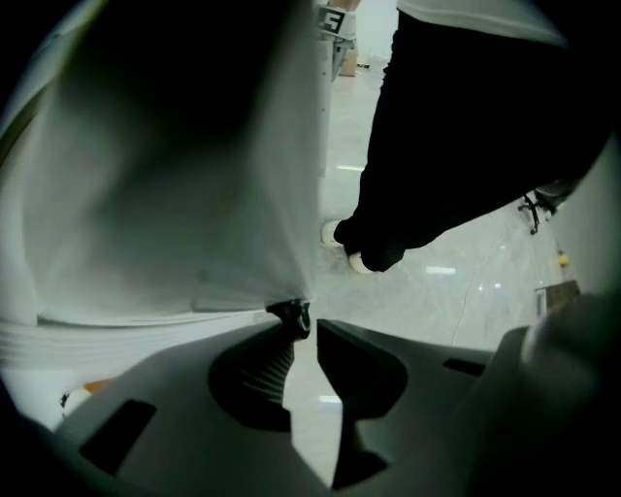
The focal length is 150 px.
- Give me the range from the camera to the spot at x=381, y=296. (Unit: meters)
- 0.641 meters
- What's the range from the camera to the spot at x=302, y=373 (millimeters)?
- 528 millimeters
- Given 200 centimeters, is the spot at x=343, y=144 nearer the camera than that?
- Yep
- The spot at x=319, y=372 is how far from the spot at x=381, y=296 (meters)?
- 0.452 meters
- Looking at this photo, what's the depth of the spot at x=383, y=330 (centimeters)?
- 60.1 centimeters
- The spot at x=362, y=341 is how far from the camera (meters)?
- 0.064 meters
